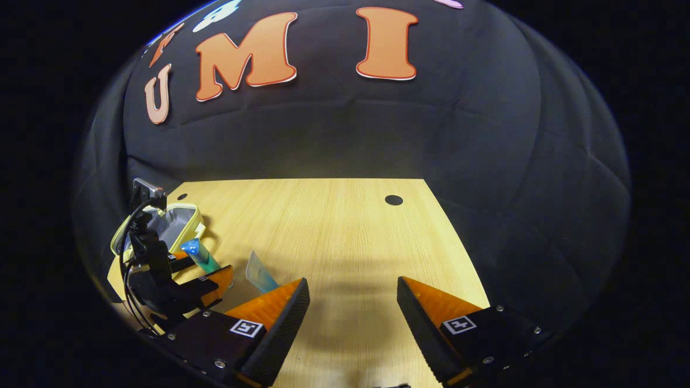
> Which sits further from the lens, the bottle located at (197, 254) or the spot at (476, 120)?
The spot at (476, 120).
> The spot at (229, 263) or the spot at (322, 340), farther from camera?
The spot at (229, 263).
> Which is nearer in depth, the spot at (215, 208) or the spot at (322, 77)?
The spot at (322, 77).
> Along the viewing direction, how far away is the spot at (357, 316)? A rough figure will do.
269mm.
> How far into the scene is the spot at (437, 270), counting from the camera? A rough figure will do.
340mm.
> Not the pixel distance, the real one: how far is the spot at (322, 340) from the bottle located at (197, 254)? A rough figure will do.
266mm.
